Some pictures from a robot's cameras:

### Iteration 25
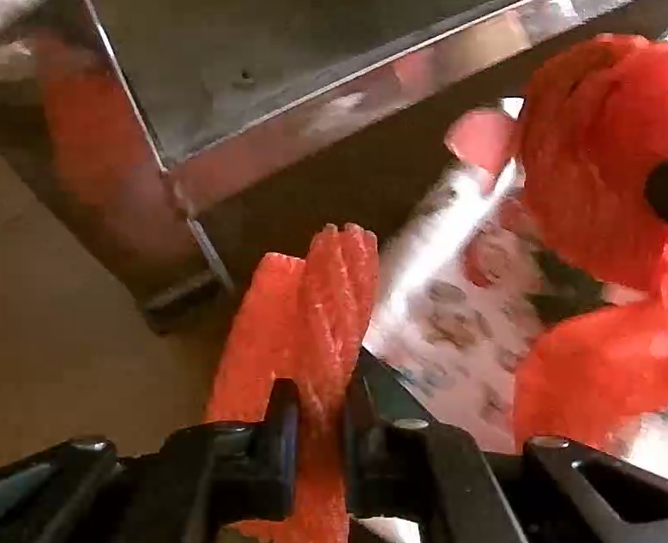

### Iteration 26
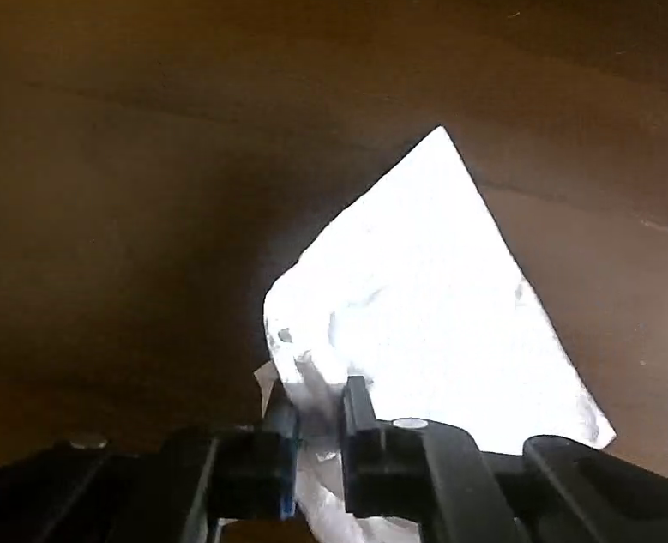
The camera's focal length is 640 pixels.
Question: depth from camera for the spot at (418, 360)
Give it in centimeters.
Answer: about 16.3 cm

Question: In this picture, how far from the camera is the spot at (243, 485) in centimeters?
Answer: about 9.2 cm

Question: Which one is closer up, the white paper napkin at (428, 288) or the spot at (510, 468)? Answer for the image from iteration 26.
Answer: the spot at (510, 468)

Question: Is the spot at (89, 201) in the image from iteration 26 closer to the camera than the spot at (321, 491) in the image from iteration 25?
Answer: no

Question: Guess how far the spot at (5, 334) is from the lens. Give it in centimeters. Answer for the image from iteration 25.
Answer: about 26.8 cm

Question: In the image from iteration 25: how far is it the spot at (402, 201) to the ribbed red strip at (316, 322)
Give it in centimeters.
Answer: about 15.7 cm

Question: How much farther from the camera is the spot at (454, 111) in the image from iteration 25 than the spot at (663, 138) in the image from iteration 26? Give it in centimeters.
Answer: 11.1 cm

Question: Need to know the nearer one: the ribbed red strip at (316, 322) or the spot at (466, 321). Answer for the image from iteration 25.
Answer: the ribbed red strip at (316, 322)

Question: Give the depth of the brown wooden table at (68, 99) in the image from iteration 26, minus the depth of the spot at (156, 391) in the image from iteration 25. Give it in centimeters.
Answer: -9.3 cm

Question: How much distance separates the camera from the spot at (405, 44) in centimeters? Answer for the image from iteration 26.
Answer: about 17.8 cm

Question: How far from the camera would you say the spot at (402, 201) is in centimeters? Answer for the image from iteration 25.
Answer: about 29.1 cm

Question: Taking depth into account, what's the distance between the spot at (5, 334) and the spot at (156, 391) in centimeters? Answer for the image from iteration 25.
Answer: about 7.9 cm

